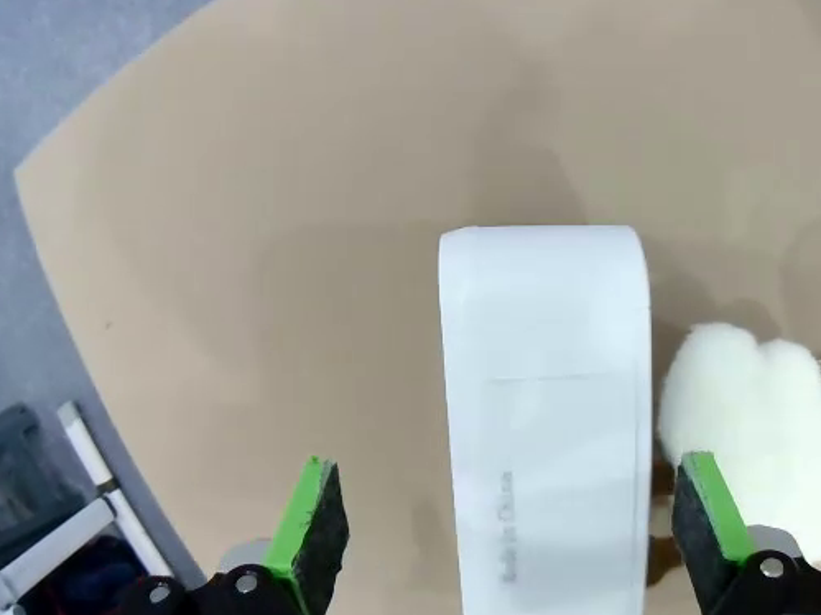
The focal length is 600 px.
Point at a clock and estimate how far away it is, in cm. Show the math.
Location: (545, 448)
Endpoints: (449, 453), (649, 453)
Size in the image = 649 - 449 = 200 px
Real size ≈ 4.6 cm
Depth = focal length · real size / size in the image = 600 · 4.6 / 200 = 13.8 cm
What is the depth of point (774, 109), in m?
0.187
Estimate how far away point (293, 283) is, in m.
0.199
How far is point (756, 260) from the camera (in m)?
0.194
